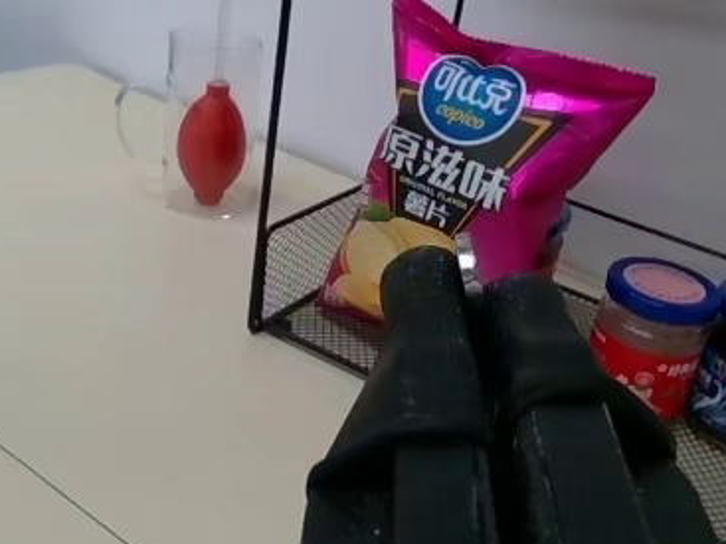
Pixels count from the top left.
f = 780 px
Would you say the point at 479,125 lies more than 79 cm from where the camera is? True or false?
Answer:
False
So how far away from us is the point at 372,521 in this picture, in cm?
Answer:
6.5
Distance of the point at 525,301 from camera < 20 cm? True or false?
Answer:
True
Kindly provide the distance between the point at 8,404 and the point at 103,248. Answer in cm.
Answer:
15.9
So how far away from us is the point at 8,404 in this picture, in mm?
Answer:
371
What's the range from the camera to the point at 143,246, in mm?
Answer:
520
